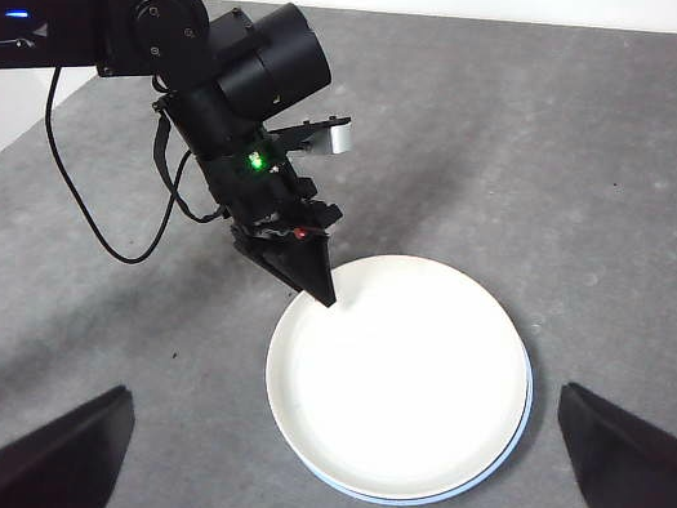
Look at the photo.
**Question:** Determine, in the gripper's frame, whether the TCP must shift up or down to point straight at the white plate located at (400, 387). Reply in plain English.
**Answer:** In the gripper frame, the vertical direction toward the white plate located at (400, 387) is down.

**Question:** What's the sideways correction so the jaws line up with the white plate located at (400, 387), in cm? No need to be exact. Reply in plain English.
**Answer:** The off-center distance of the white plate located at (400, 387) from the gripper centerline is 4 centimeters to the right.

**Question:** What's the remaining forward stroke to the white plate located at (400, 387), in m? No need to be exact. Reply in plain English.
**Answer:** Along the gripper's pointing direction, the white plate located at (400, 387) lies ahead of the fingertips by 0.30 meters.

